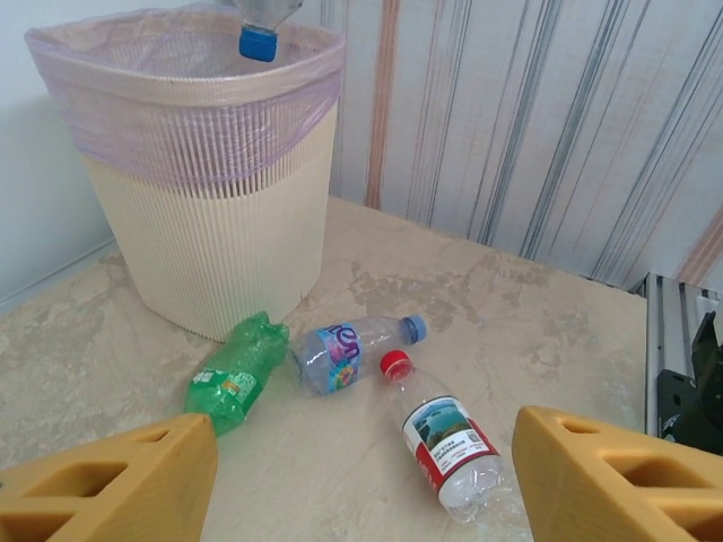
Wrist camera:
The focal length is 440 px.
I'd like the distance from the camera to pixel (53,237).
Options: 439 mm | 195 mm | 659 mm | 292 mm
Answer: 659 mm
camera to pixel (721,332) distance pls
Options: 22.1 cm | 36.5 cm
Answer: 36.5 cm
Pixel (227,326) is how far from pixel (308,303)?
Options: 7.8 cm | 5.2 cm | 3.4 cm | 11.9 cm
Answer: 11.9 cm
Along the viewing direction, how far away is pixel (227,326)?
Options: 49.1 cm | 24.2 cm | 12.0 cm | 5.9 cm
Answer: 49.1 cm
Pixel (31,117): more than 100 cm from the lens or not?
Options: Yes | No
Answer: No
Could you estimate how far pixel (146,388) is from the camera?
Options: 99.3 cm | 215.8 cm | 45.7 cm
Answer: 45.7 cm
